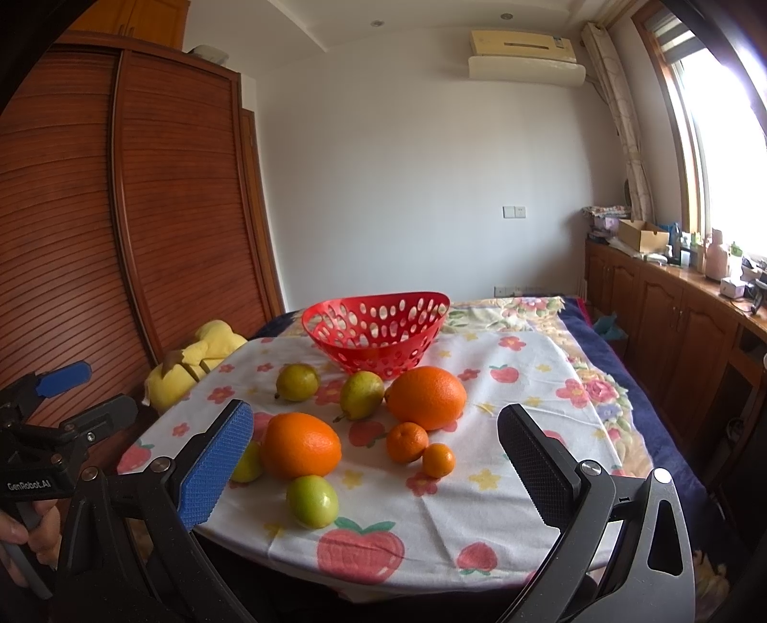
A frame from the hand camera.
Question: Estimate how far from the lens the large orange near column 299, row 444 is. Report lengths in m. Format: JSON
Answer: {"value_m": 0.259}

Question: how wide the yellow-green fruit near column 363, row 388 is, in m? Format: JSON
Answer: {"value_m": 0.052}

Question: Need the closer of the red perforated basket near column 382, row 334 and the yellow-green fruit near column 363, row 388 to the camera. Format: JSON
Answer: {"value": "yellow-green fruit"}

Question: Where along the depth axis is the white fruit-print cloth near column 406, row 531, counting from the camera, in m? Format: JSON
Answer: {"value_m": 0.218}

